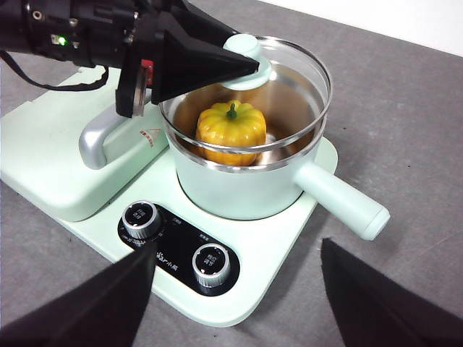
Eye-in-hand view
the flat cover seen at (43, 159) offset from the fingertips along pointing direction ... 22.1 centimetres
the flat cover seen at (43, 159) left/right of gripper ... left
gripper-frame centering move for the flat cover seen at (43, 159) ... left 20.4 centimetres, down 3.9 centimetres
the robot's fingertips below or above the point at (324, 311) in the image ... above
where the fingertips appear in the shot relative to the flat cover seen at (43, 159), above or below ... below
